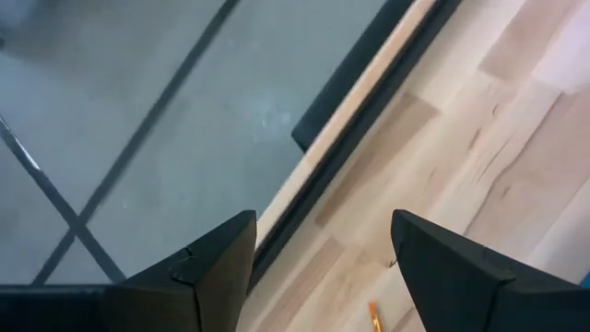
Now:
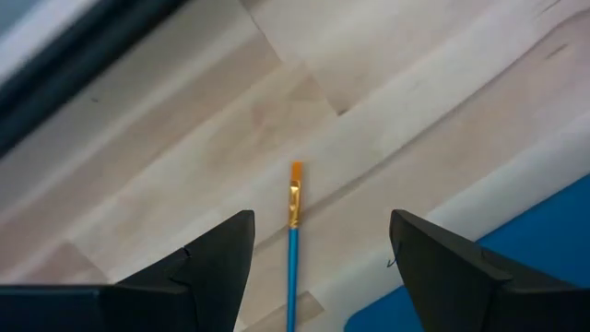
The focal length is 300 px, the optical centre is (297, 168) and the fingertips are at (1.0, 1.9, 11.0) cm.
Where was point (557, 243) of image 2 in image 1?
out of view
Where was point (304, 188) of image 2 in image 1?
[381, 318]
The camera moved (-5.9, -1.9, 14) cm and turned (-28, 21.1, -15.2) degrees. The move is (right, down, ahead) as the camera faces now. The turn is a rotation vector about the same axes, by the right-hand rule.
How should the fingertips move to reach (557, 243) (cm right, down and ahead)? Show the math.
Match in image 1: out of view, so can't triangulate
Estimated depth ≈ 20.2 cm
Right of the camera ≈ 17.7 cm
Down from the camera ≈ 5.1 cm
From the fingertips = (right, down, depth) − fingertips = (17.7, 5.1, 20.2) − (1.0, 1.9, 11.0) = (16.7, 3.2, 9.2) cm
Would the fingertips close on that exact spot? no
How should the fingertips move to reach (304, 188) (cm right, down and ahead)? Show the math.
Match in image 1: (381, 318)
Lens distortion: small
With the camera's turn undone = (381, 318) rotated by (28, -21.1, 15.2) degrees = (246, 160)
Parallax in x = 246 − 304 = -58 px
Pixels from centre = 246 − 297 = -51 px
Depth = (focal length × move right − pixels from centre × move ahead) / parallax = (300 × (-5.9) − (-51) × 14) / (-58) = (-1770 − (-714)) / (-58) = -1056 / (-58) = 18.2 cm
Right of the camera = (x − centre x) × depth / focal length = (304 − 297) × 18.2 / 300 = 0.4 cm
Down from the camera = (y − centre y) × depth / focal length = (188 − 168) × 18.2 / 300 = 1.2 cm
From the fingertips = (right, down, depth) − fingertips = (0.4, 1.2, 18.2) − (1.0, 1.9, 11.0) = (-0.6, -0.7, 7.2) cm
Would the fingertips close on that exact spot? no
